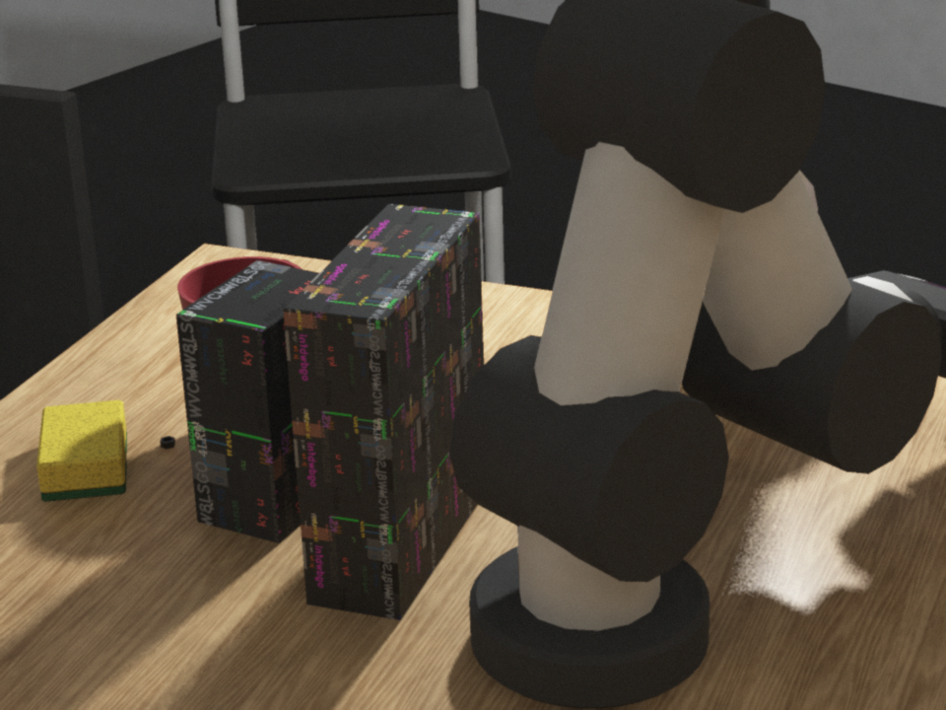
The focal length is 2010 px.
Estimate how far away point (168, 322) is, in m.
1.589
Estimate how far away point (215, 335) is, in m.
1.236
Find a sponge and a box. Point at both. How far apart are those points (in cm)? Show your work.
Sponge: pixel (82, 451), depth ≈ 134.2 cm
Box: pixel (242, 401), depth ≈ 124.7 cm
Gap across the image ≈ 12.3 cm
Depth gap = 134.2 - 124.7 = 9.5 cm
Distance = sqrt(gap across the image^2 + depth gap^2) = sqrt(12.3^2 + 9.5^2) = 15.5 cm
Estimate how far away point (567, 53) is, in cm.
106.1
